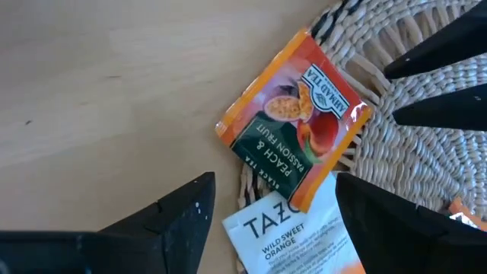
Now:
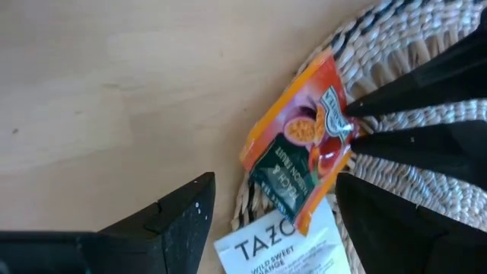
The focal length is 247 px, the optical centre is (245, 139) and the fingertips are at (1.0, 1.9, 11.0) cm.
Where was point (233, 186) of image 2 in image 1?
[237, 165]
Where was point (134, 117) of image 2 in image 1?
[135, 105]
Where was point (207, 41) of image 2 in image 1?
[200, 32]
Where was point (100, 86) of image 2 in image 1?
[102, 78]
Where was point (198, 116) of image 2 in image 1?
[194, 102]
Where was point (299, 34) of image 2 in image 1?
[288, 19]
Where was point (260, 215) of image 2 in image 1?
[266, 193]
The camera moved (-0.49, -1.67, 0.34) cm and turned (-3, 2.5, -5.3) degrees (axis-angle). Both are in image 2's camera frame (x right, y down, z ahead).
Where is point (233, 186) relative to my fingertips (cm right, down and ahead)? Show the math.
In image 1: (237, 165)
Lens distortion: small
Without the rotation = (237, 165) rotated by (3, -2.5, 5.3) degrees = (224, 151)
Shift in y = 151 - 186 = -35 px
Pixels from centre = 151 - 139 = 12 px
Depth = (focal length × move down - pixels from centre × move ahead) / shift = (247 × (-1.67) - 12 × 0.34) / (-35) = (-412.49 - 4.08) / (-35) = -416.57 / (-35) = 11.9 cm
Right of the camera = (x - centre x) × depth / focal length = (233 - 245) × 11.9 / 247 = -0.6 cm
Down from the camera = (y - centre y) × depth / focal length = (186 - 139) × 11.9 / 247 = 2.3 cm
From the fingertips = (right, down, depth) - fingertips = (-0.6, 2.3, 11.9) - (1.0, 1.9, 11.0) = (-1.6, 0.4, 0.9) cm
Would the fingertips close on that exact spot? maybe
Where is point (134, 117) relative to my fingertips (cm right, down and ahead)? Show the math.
In image 1: (135, 105)
Lens distortion: small
Without the rotation = (135, 105) rotated by (3, -2.5, 5.3) degrees = (125, 80)
Shift in y = 80 - 117 = -37 px
Pixels from centre = 80 - 139 = -59 px
Depth = (focal length × move down - pixels from centre × move ahead) / shift = (247 × (-1.67) - (-59) × 0.34) / (-37) = (-412.49 - (-20.06)) / (-37) = -392.43 / (-37) = 10.6 cm
Right of the camera = (x - centre x) × depth / focal length = (134 - 245) × 10.6 / 247 = -4.8 cm
Down from the camera = (y - centre y) × depth / focal length = (117 - 139) × 10.6 / 247 = -0.9 cm
From the fingertips = (right, down, depth) - fingertips = (-4.8, -0.9, 10.6) - (1.0, 1.9, 11.0) = (-5.8, -2.8, -0.4) cm
Would the fingertips close on that exact spot? no
